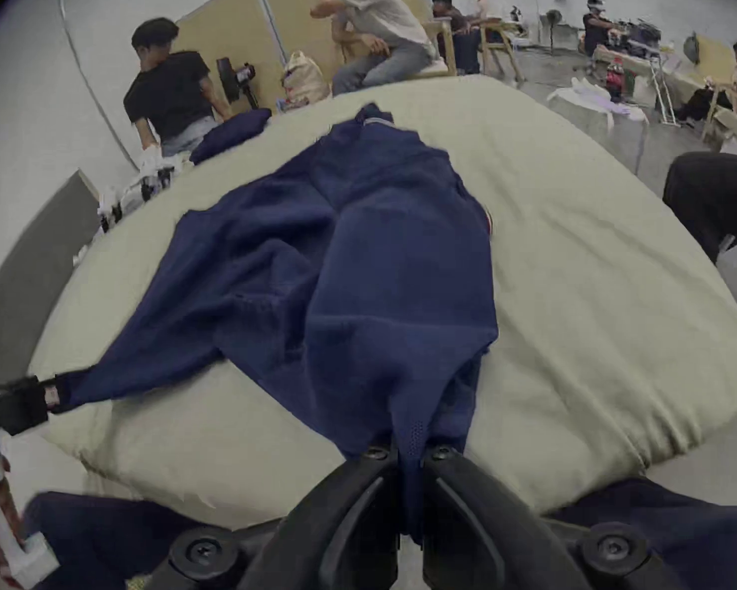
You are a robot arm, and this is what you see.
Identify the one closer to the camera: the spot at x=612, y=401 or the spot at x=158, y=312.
spot at x=612, y=401

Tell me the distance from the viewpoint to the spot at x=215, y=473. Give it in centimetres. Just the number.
18.9

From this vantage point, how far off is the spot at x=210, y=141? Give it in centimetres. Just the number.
83.6

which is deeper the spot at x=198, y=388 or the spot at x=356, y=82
spot at x=356, y=82

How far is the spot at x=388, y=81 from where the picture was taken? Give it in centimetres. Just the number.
106.1

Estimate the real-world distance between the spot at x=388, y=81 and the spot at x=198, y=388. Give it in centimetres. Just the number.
135.9

